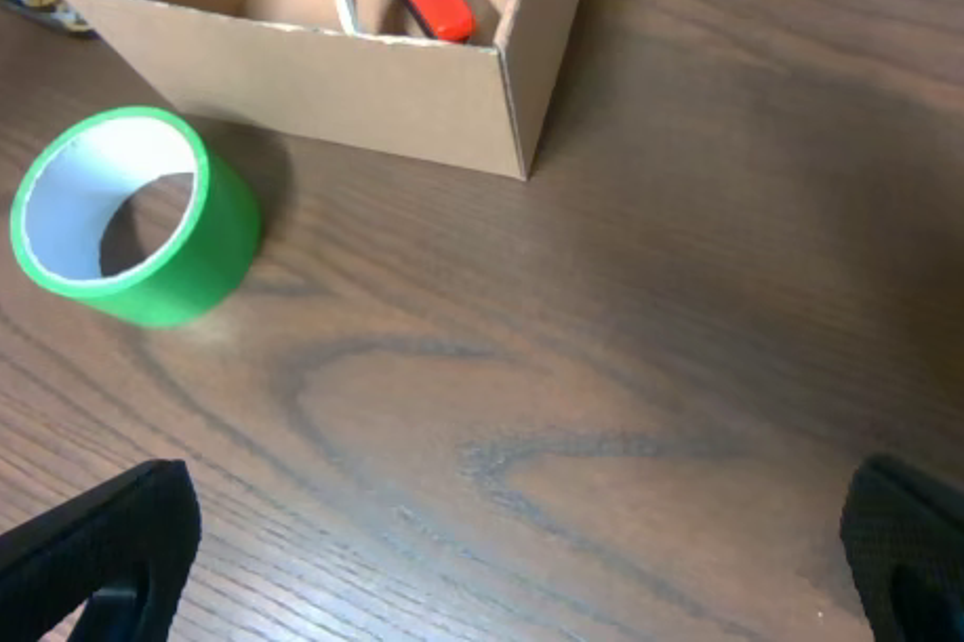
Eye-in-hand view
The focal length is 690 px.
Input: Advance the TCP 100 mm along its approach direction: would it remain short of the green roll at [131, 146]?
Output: Yes.
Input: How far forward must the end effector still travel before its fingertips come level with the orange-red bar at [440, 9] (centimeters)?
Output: About 26.6 cm.
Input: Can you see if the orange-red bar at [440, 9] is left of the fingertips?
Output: Yes.
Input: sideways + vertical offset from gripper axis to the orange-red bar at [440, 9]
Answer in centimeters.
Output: 3.7 cm left; 4.5 cm up.
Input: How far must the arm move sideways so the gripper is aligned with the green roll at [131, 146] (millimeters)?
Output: 182 mm left.
